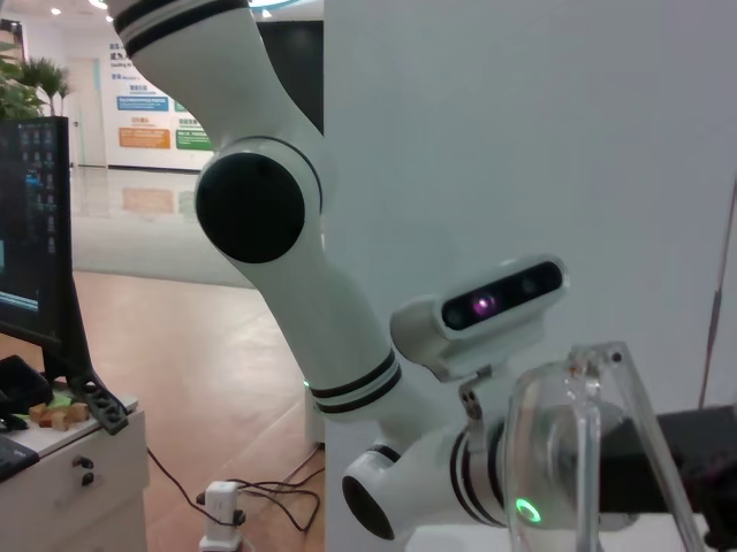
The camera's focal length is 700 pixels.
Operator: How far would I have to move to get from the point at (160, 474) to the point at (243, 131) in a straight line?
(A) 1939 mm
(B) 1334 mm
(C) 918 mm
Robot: (A) 1939 mm
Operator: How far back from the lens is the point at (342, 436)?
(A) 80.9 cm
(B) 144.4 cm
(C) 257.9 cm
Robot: (A) 80.9 cm
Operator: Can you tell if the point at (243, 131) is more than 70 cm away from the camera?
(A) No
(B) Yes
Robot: (A) No
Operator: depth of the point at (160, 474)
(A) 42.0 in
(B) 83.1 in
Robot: (B) 83.1 in
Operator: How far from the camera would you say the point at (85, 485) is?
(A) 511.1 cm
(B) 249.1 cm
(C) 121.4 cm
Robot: (C) 121.4 cm
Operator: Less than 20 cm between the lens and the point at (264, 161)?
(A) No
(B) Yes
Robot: (A) No
